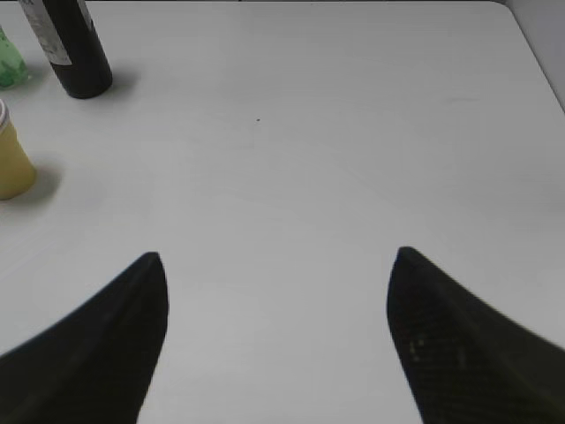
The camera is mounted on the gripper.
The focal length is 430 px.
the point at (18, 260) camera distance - 15.1 in.
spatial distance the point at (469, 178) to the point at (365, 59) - 8.4 in.
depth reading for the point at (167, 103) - 20.0 in.
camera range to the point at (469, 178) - 16.7 in.
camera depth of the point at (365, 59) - 21.6 in.
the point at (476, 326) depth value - 3.2 in.
